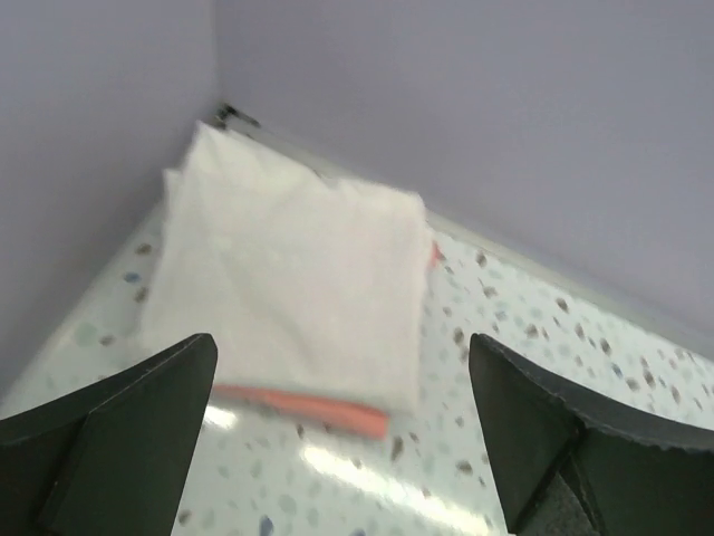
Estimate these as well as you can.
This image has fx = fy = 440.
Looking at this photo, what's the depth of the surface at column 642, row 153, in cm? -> Estimated at 42.7 cm.
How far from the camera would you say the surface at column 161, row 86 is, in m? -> Roughly 0.453 m.
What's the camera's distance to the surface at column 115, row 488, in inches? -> The surface at column 115, row 488 sits about 3.4 in away.
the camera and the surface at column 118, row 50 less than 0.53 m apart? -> yes
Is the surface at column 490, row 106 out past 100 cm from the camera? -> no
